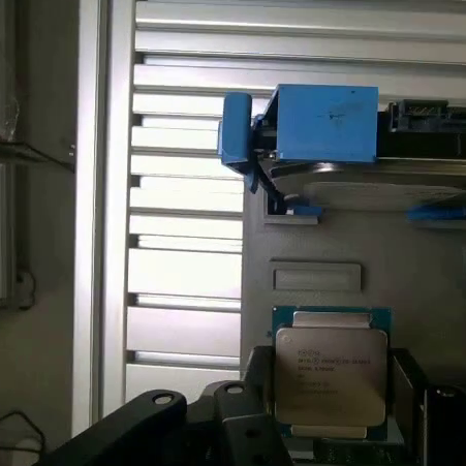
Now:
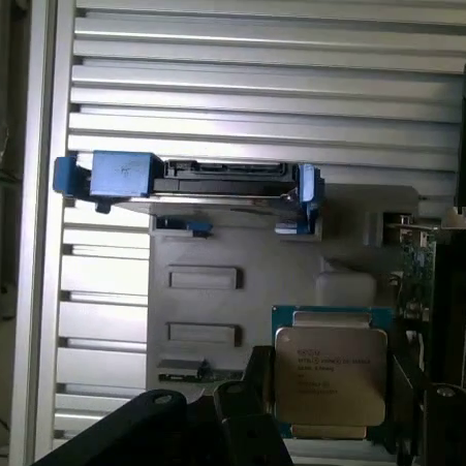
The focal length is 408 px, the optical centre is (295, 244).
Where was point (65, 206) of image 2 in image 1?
[130, 186]
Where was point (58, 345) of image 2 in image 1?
[126, 359]
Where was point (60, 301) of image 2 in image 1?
[127, 305]
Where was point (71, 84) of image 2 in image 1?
[135, 26]
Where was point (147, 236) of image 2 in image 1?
[238, 223]
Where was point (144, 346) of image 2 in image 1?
[236, 361]
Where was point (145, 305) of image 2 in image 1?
[235, 310]
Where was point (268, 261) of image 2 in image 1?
[395, 254]
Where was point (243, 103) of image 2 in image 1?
[359, 51]
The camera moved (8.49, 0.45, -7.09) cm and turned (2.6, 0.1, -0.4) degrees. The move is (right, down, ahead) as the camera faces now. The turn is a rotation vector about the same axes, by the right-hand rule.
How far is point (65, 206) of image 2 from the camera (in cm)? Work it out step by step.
Match in image 1: (130, 186)
Lens distortion: small
With the camera's turn undone = (130, 186) rotated by (-2.6, -0.1, 0.4) degrees = (130, 204)
Disparity in x = 130 - 65 = 65 px
Pixels from centre = 130 - 295 = -165 px
Depth = (focal length × move right - pixels from centre × move ahead) / disparity = (408 × 8.49 - (-165) × (-7.09)) / 65 = (3463.92 - 1169.85) / 65 = 2294.07 / 65 = 35.3 cm
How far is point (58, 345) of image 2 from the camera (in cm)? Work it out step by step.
Match in image 1: (126, 359)
Lens distortion: small
With the camera's turn undone = (126, 359) rotated by (-2.6, -0.1, 0.4) degrees = (122, 378)
Disparity in x = 122 - 58 = 64 px
Pixels from centre = 122 - 295 = -173 px
Depth = (focal length × move right - pixels from centre × move ahead) / disparity = (408 × 8.49 - (-173) × (-7.09)) / 64 = (3463.92 - 1226.57) / 64 = 2237.35 / 64 = 35.0 cm
